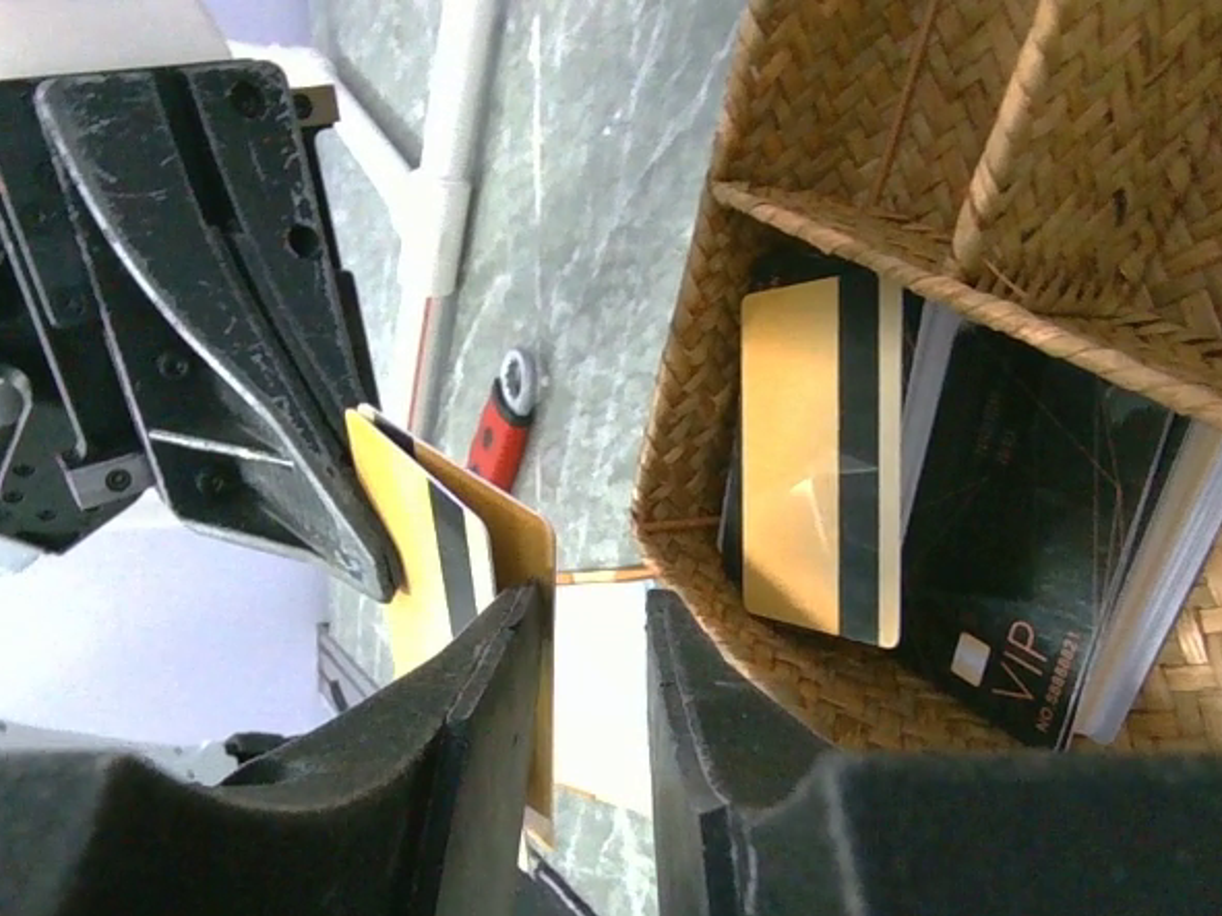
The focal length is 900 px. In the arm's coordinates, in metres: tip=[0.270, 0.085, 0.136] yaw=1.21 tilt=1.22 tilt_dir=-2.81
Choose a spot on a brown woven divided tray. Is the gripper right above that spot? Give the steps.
Brown woven divided tray: pixel (1165, 176)
Spot straight below the gripper: (1014, 559)
Error right in the picture: about 0.029 m
Error up in the picture: about 0.079 m
Picture right, in the arm's axes = (cos(yaw), sin(yaw)) = (cos(1.21), sin(1.21)) = (0.353, 0.936)
Picture up, in the arm's axes = (-sin(yaw), cos(yaw)) = (-0.936, 0.353)
Move = error right * picture right + error up * picture up = 0.029 * (0.353, 0.936) + 0.079 * (-0.936, 0.353) = (-0.064, 0.055) m
Target = tip + move = (0.270, 0.085) + (-0.064, 0.055) = (0.206, 0.140) m
Length of the move = sqrt((-0.064)^2 + 0.055^2) = 0.084 m
Lined up (within 0.02 m)? 0.084 >= 0.02, so no
